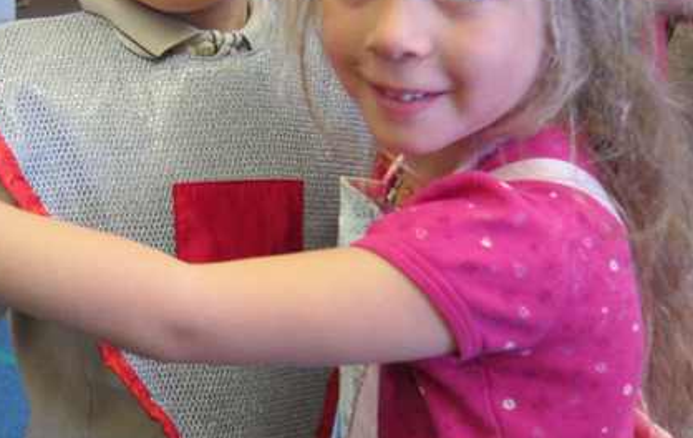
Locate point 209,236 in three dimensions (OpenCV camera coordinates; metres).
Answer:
(-0.11, 0.01, 0.96)

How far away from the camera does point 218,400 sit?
3.19 feet

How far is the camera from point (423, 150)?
0.80m

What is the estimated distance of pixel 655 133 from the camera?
0.89m

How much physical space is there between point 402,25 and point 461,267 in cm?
15

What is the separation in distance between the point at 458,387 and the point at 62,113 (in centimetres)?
37

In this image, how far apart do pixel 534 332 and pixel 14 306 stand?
32 centimetres

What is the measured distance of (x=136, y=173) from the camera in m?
0.93

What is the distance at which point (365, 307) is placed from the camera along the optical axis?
0.71m

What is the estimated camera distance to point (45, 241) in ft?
2.31

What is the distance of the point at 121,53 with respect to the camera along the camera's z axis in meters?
0.95

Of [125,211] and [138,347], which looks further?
[125,211]

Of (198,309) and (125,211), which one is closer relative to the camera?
(198,309)

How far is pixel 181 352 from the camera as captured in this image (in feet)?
2.36

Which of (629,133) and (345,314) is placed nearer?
(345,314)

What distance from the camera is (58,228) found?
713 millimetres

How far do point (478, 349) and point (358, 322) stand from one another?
75mm

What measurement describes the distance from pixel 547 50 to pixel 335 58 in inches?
5.4

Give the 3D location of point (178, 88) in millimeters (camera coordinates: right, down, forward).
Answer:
(-133, -102, 957)

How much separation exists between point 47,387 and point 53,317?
0.92ft

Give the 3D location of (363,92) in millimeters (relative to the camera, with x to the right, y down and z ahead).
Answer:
(11, -82, 797)
